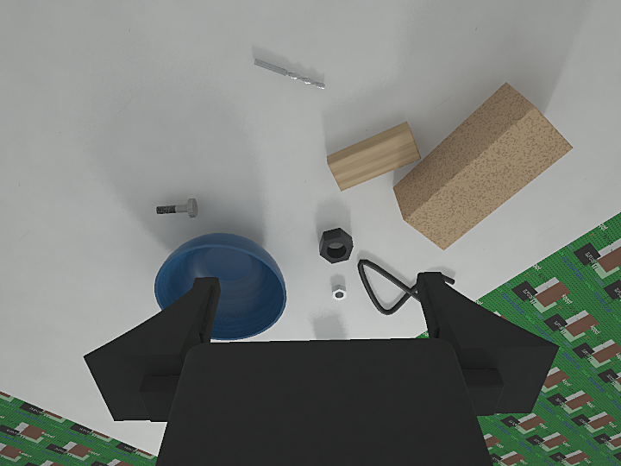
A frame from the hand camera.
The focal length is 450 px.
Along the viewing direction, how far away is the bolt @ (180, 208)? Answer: approx. 0.443 meters
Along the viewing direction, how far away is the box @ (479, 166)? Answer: approx. 0.370 meters
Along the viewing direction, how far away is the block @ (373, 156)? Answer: approx. 0.407 meters
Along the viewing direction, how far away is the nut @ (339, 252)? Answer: approx. 0.485 meters
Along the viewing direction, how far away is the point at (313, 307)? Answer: approx. 0.544 meters
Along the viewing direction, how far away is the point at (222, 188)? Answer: approx. 0.445 meters
